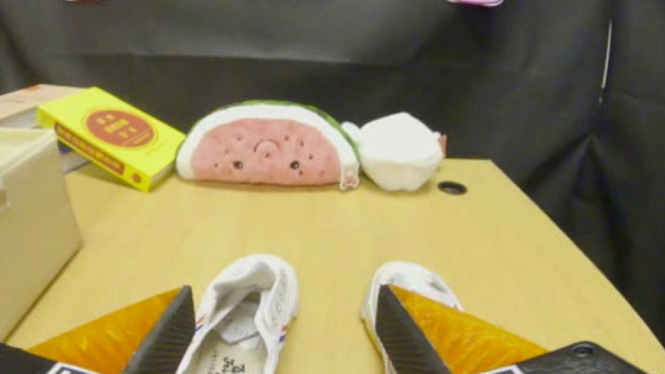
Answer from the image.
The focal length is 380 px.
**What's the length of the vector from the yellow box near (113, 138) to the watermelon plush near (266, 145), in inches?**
Around 10.6 in

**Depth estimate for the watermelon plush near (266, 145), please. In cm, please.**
Around 58.7 cm

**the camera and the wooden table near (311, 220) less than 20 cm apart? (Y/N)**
N

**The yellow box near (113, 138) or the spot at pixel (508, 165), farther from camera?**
The spot at pixel (508, 165)

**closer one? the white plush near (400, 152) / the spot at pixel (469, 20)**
The white plush near (400, 152)

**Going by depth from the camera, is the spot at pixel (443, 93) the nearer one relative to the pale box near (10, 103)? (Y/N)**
N

